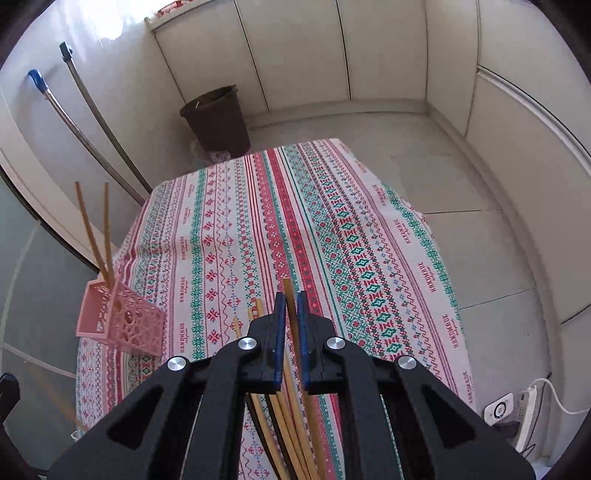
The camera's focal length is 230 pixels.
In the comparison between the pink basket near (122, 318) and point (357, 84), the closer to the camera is the pink basket near (122, 318).
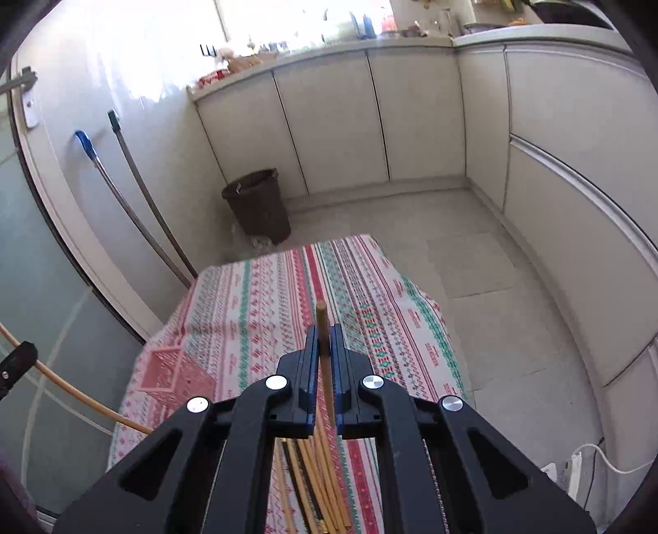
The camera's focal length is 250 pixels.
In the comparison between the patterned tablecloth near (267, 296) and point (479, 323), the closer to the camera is the patterned tablecloth near (267, 296).
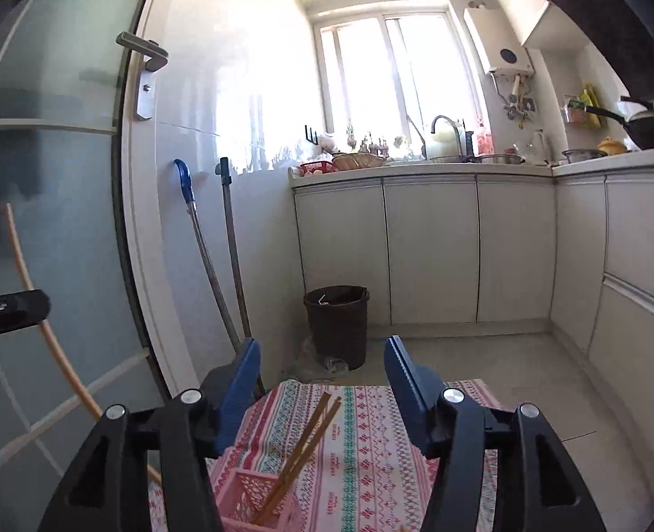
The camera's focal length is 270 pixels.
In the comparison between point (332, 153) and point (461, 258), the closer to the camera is point (461, 258).
